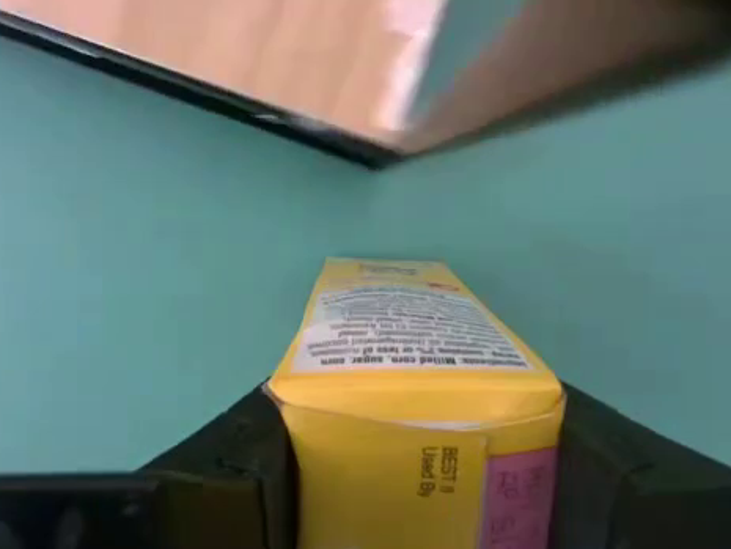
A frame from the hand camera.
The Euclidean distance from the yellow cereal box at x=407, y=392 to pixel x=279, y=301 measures 0.13 metres.
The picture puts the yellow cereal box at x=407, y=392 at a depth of 0.07 metres.
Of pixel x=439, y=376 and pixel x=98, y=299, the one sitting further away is pixel x=98, y=299.
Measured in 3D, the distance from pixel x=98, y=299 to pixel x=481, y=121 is 0.16 metres.
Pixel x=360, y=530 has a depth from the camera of 0.07 metres.
